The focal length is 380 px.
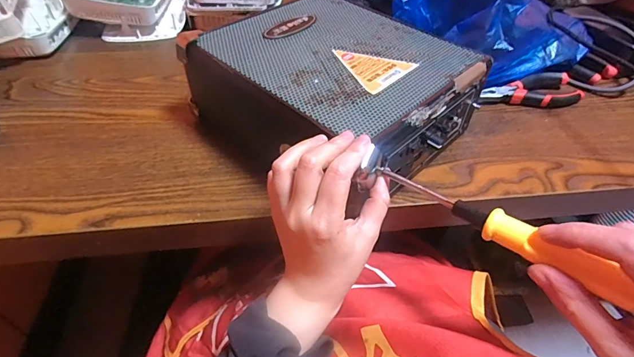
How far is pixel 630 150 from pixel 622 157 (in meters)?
0.021

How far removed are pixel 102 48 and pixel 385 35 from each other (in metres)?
0.409

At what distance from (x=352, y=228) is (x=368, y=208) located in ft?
0.065

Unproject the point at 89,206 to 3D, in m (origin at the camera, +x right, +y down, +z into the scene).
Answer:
(-0.205, 0.025, 0.347)

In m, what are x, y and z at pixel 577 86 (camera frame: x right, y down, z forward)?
(0.342, -0.121, 0.481)

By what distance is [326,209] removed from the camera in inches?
9.42

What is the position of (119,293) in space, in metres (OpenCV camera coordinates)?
(-0.525, 0.305, 1.027)

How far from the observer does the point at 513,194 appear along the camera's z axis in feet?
1.206

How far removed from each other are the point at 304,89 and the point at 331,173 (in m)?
0.110

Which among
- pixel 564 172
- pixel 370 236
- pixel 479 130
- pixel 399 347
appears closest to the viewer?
pixel 399 347

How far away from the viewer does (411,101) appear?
0.306m

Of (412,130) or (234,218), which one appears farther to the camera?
(234,218)

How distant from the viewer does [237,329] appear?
0.851 feet

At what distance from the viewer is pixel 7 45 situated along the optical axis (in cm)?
48.7

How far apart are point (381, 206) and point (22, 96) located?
45.0 centimetres

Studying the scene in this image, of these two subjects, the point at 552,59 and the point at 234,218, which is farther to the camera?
the point at 552,59

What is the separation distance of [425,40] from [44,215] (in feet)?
1.295

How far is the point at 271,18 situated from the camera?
1.317 ft

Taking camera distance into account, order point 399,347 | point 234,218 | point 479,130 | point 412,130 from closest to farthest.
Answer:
1. point 399,347
2. point 412,130
3. point 234,218
4. point 479,130

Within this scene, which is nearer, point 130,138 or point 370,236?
point 370,236

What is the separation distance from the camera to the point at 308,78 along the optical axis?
13.02 inches

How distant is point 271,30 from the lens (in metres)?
0.387

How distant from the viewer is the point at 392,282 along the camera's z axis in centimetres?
32.7
